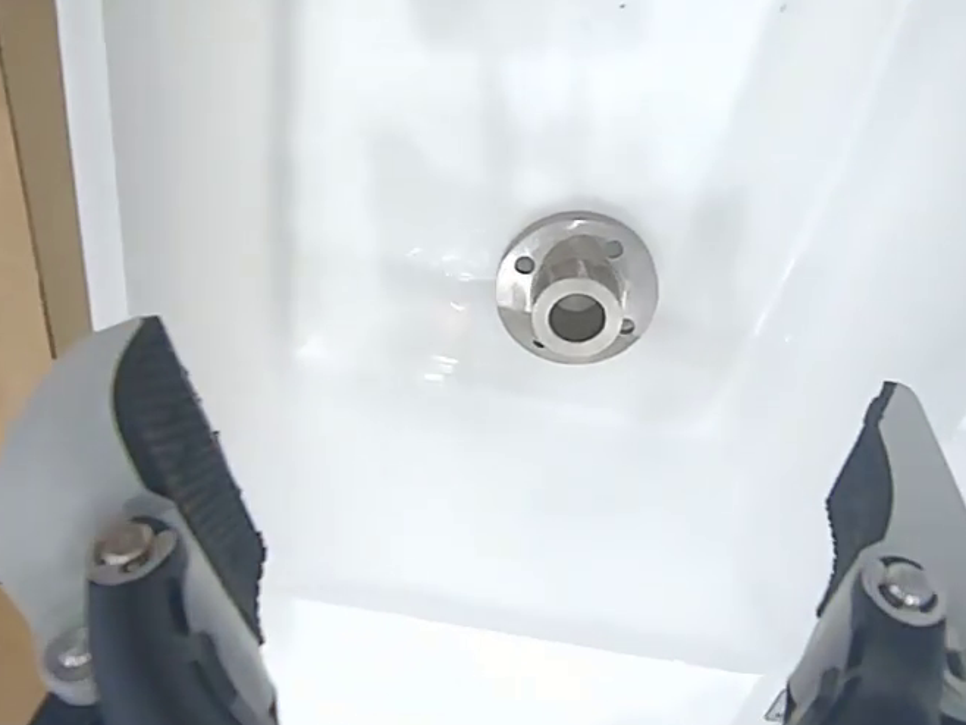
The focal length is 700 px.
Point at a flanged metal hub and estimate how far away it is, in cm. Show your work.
Pixel: (574, 285)
Edges: (494, 288), (658, 288)
Size in pixels = 658 - 494 = 164 px
Actual size ≈ 5.6 cm
Depth = focal length * actual size / size in pixels = 700 * 5.6 / 164 = 23.9 cm
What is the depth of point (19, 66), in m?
0.212
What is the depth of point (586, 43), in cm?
20.6
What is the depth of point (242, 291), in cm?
25.4
